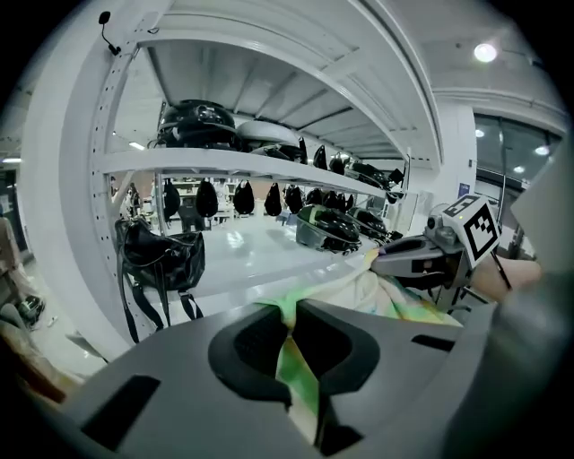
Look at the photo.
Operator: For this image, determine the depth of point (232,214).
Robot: Approximately 371.9 centimetres.
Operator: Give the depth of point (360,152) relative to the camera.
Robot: Estimated at 127.2 centimetres.
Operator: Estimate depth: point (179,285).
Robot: Around 35.3 centimetres.
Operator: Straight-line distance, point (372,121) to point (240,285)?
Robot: roughly 109.5 centimetres
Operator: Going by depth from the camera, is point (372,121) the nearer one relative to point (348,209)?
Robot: yes
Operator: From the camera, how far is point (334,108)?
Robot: I'd estimate 58.8 centimetres.
